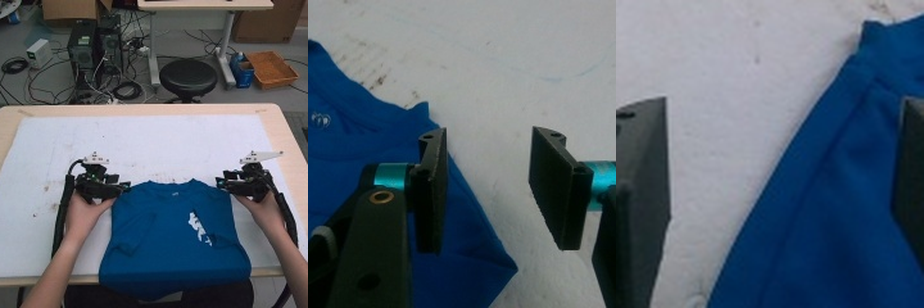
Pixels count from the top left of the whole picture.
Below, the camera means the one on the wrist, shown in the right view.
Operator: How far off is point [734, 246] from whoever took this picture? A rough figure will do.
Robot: 13 cm
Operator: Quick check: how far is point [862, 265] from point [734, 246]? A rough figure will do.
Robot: 3 cm
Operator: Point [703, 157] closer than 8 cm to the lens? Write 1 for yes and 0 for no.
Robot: 0
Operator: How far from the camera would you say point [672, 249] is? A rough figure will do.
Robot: 13 cm
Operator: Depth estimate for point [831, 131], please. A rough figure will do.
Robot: 15 cm
